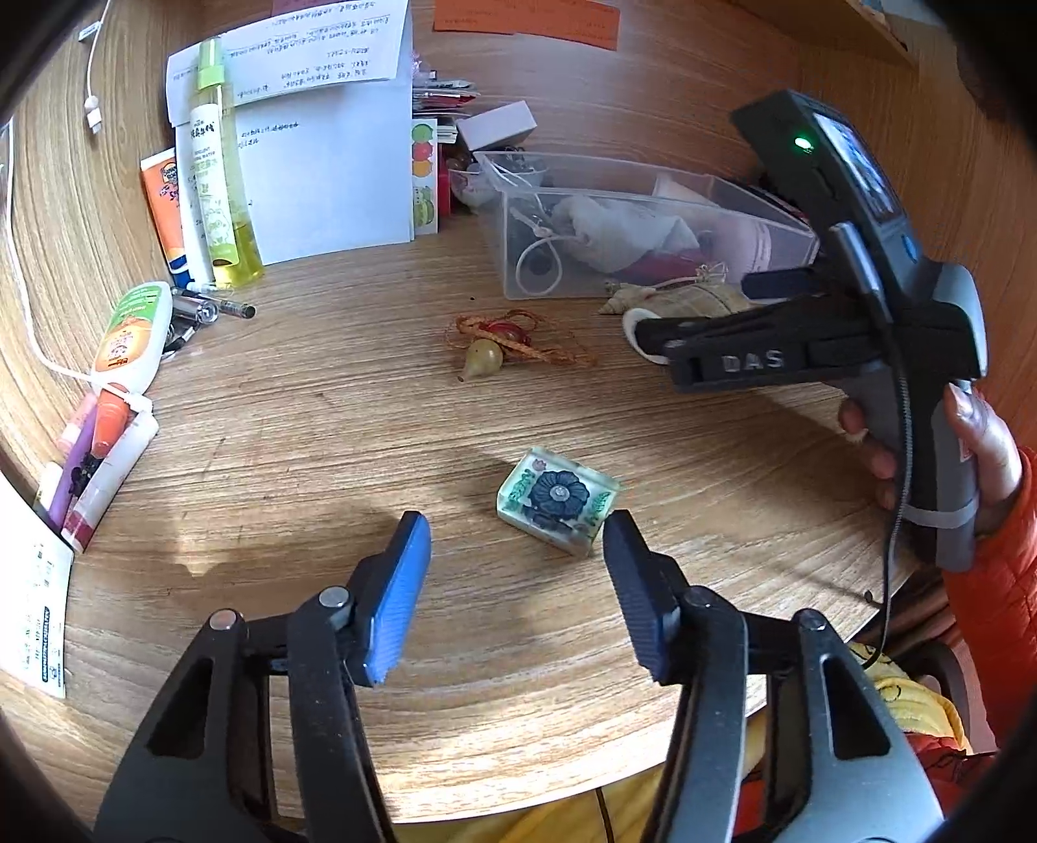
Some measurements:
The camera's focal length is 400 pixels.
Question: is the dark flower located at [559, 496] over 0.04 metres wide
Answer: No

Question: Tell me the distance between the camera and the bottle located at [235, 259]. Reply in plain English.
Answer: Approximately 0.235 metres.

Question: How much is the distance from the dark flower located at [559, 496] to the bottle located at [235, 259]? Reply in plain English.
Answer: Approximately 0.298 metres.

